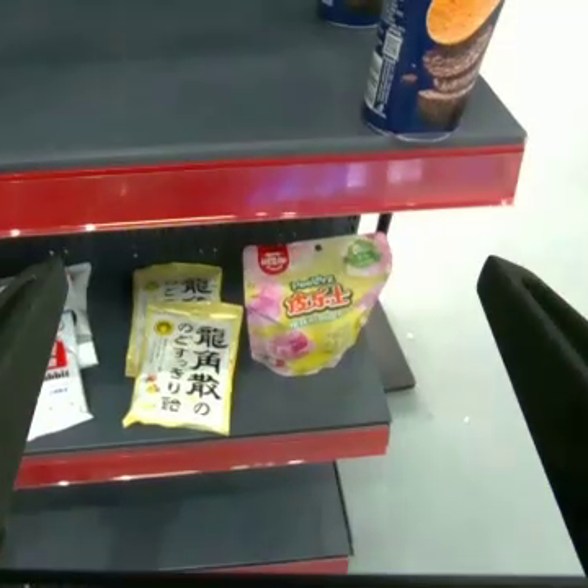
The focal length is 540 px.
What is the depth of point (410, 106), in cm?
32.1
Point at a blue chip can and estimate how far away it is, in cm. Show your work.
Pixel: (435, 31)
Edges: (374, 53), (477, 74)
Size in the image = √((477 - 374)² + (74 - 53)²) = 105 px
Actual size ≈ 6.1 cm
Distance = focal length × actual size / size in the image = 540 × 6.1 / 105 = 31.4 cm
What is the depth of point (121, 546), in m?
0.980
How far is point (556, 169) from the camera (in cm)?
183.4
